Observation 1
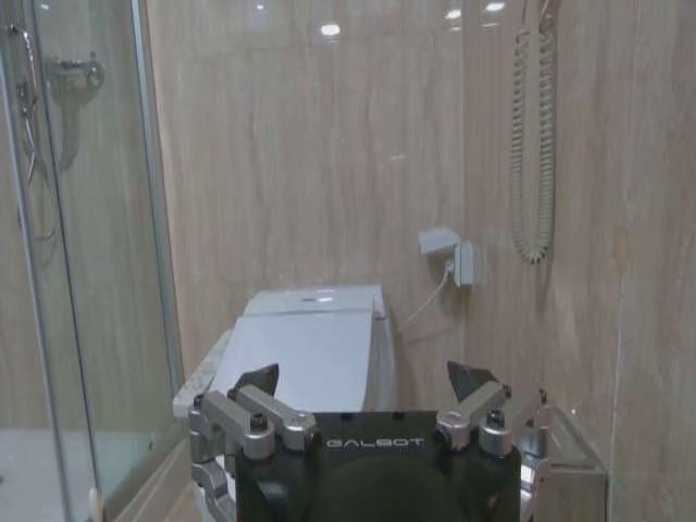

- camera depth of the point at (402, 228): 1221 mm
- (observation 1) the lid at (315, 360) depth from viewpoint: 840 mm
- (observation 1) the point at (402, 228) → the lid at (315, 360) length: 533 mm
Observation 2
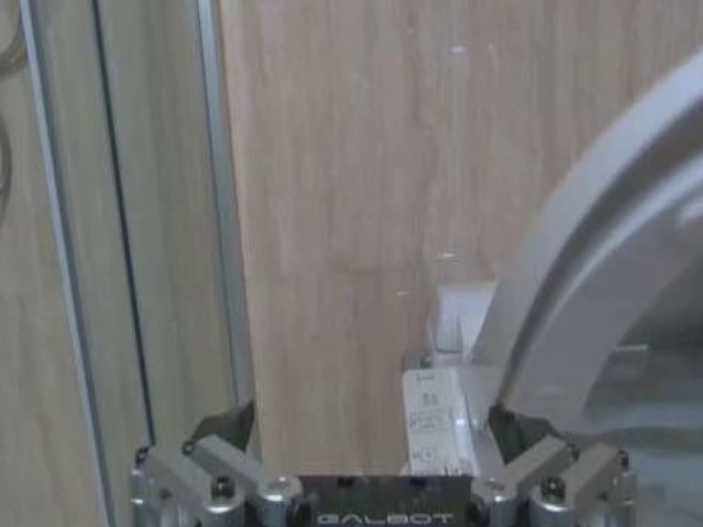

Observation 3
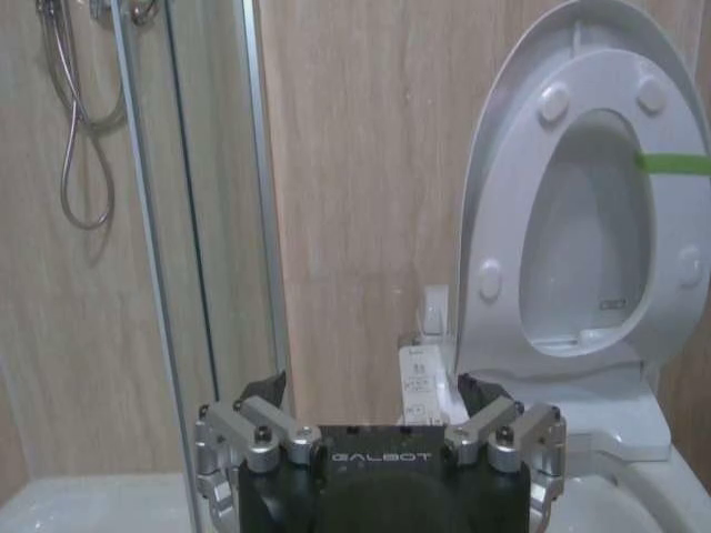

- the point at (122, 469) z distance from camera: 1089 mm
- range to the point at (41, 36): 928 mm
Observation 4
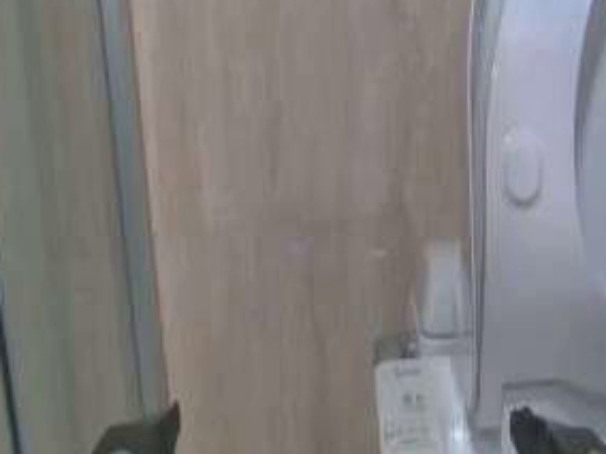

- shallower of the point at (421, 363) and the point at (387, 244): the point at (421, 363)
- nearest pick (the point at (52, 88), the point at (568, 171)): the point at (568, 171)
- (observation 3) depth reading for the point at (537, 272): 683 mm
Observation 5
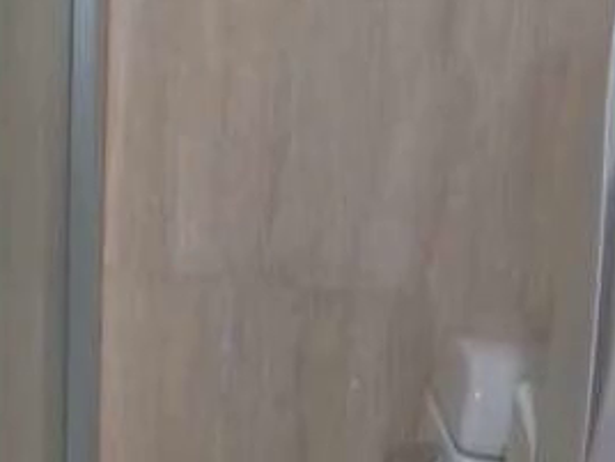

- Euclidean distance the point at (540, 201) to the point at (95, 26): 504 mm
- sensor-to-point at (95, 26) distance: 771 mm
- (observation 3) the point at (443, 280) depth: 988 mm
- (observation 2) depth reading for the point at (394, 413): 1028 mm
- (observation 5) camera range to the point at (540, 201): 845 mm
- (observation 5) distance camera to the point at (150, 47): 806 mm
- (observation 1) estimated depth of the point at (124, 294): 1166 mm
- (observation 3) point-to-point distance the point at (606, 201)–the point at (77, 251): 1299 mm
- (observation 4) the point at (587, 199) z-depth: 679 mm
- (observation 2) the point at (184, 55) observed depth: 902 mm
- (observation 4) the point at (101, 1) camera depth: 915 mm
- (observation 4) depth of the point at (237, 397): 1035 mm
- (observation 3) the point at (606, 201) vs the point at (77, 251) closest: the point at (606, 201)
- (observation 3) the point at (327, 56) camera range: 909 mm
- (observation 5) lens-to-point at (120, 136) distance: 814 mm
